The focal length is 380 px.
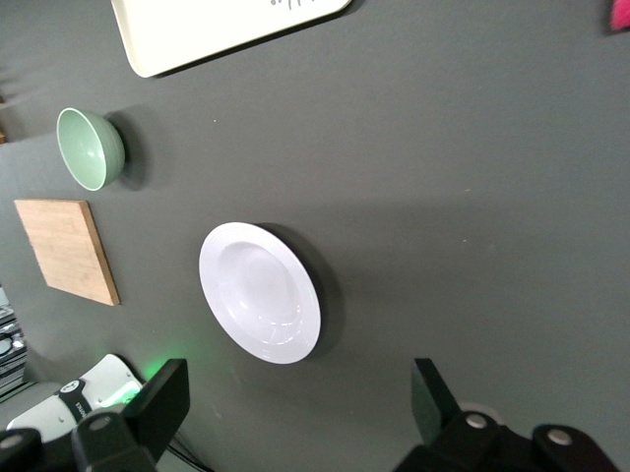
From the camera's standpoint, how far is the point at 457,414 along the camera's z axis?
0.364ft

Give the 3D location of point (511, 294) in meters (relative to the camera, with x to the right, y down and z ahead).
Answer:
(0.196, 0.058, 0.384)

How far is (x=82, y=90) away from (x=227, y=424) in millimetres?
686

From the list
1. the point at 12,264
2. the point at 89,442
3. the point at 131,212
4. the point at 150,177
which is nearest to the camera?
the point at 89,442

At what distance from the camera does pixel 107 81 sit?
1.994 ft

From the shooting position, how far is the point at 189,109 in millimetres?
534

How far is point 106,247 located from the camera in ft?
2.601

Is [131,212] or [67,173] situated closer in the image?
[131,212]

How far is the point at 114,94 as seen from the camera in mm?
611

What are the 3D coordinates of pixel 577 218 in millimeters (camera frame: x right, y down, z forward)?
(228, -16, 332)

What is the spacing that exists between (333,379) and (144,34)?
0.561m

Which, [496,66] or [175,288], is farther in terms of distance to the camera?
[175,288]

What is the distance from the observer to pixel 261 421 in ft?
2.305

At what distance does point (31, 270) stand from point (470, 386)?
1174 mm

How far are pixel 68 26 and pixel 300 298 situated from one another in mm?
583

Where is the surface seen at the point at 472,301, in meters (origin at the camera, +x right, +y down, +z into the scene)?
(0.167, 0.069, 0.409)

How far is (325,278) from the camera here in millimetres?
507

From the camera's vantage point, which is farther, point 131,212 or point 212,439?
point 212,439

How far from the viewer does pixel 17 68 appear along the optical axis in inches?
29.26

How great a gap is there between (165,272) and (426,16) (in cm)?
59.2

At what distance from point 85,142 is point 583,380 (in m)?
0.779

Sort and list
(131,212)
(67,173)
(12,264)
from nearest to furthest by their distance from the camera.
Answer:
(131,212) < (67,173) < (12,264)

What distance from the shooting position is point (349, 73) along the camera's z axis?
39.6 centimetres
